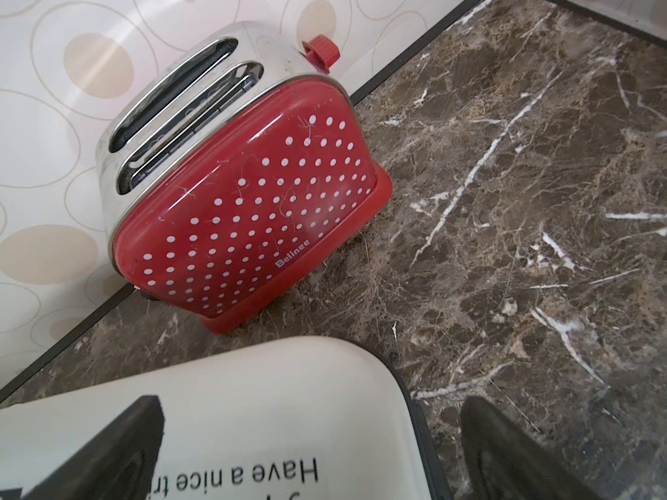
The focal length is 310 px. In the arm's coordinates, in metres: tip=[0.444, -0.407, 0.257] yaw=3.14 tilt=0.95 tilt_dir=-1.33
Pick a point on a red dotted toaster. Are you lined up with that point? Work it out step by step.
Red dotted toaster: pixel (243, 180)
Where the gripper would land if lowered straight down: (389, 398)
Offset right in the image ≈ -0.079 m
Offset up in the image ≈ 0.147 m
Image right, in the arm's axes = (cos(yaw), sin(yaw)) = (cos(3.14), sin(3.14)) = (-1.000, 0.002)
Image up, in the arm's axes = (-sin(yaw), cos(yaw)) = (-0.002, -1.000)
Move = offset right × image right + offset up × image up = -0.079 × (-1.000, 0.002) + 0.147 × (-0.002, -1.000) = (0.079, -0.147) m
New position = tip + move = (0.444, -0.407) + (0.079, -0.147) = (0.523, -0.554) m
Length of the move = √(0.079² + (-0.147)²) = 0.167 m
Lined up (within 0.02 m)? 0.167 ≥ 0.02, so no
